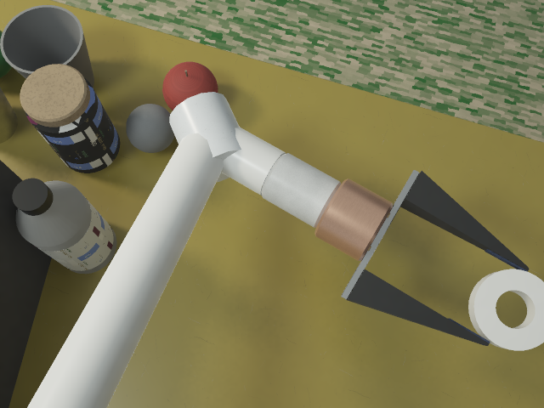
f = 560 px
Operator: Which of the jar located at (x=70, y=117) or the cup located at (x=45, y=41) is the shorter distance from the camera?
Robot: The jar
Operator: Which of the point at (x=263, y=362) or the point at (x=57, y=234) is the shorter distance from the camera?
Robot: The point at (x=57, y=234)
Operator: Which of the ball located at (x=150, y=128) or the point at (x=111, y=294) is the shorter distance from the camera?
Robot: The point at (x=111, y=294)
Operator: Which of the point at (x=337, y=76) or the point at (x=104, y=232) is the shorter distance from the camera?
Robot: The point at (x=104, y=232)
